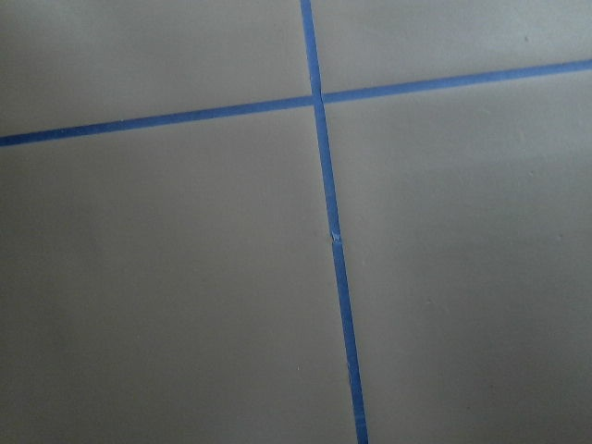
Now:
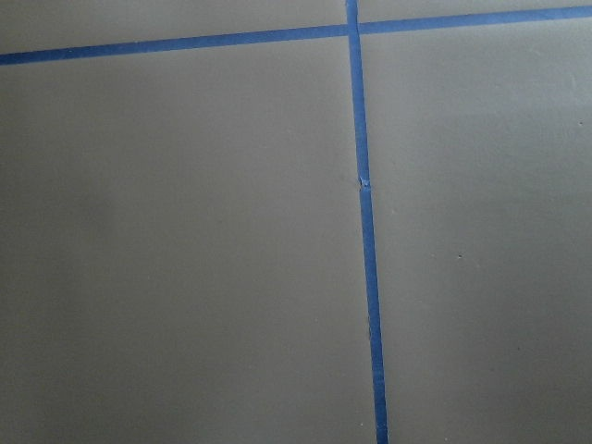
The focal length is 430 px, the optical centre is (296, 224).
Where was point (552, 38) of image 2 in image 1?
[499, 97]
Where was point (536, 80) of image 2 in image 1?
[487, 135]
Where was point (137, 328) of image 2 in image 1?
[130, 385]
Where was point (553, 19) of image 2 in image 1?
[498, 81]
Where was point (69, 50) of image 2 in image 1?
[61, 130]
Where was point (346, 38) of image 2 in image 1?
[312, 107]
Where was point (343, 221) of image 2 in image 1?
[318, 274]
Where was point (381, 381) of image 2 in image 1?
[363, 425]
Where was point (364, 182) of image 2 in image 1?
[336, 237]
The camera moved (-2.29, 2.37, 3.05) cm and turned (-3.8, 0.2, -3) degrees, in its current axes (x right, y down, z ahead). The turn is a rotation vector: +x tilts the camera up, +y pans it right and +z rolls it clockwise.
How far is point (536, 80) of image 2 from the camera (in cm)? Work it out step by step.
Match in image 1: (487, 135)
Lens distortion: small
Corrected for the turn = (487, 135) rotated by (3.8, -0.2, 3) degrees = (493, 115)
Shift in x = 493 − 536 = -43 px
Pixels from centre = 493 − 296 = 197 px
Depth = (focal length × move right − pixels from centre × move ahead) ÷ shift = (430 × (-2.29) − 197 × 3.05) ÷ (-43) = (-984.7 − 600.85) ÷ (-43) = -1585.55 ÷ (-43) = 36.9 cm
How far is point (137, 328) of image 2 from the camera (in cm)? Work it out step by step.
Match in image 1: (130, 385)
Lens distortion: small
Corrected for the turn = (130, 385) rotated by (3.8, -0.2, 3) degrees = (125, 345)
Shift in y = 345 − 328 = 17 px
Pixels from centre = 345 − 224 = 121 px
Depth = (focal length × move down − pixels from centre × move ahead) ÷ shift = (430 × 2.37 − 121 × 3.05) ÷ 17 = (1019.1 − 369.05) ÷ 17 = 650.05 ÷ 17 = 38.2 cm
